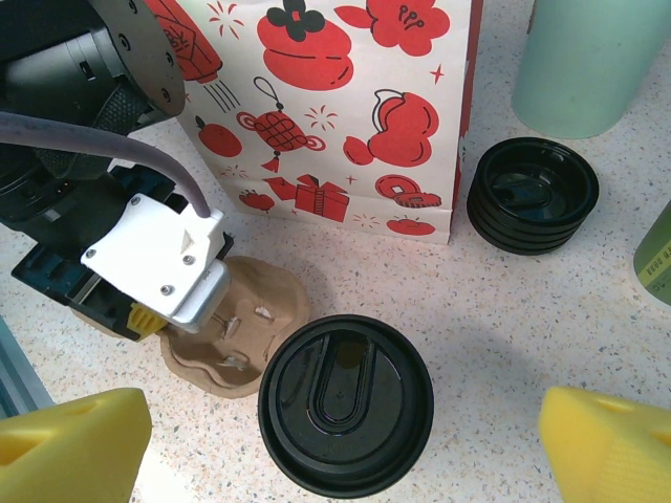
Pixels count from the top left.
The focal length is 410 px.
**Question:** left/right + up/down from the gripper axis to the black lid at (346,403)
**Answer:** Right 0.3 centimetres; down 7.8 centimetres

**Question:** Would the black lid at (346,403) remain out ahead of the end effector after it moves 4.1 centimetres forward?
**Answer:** Yes

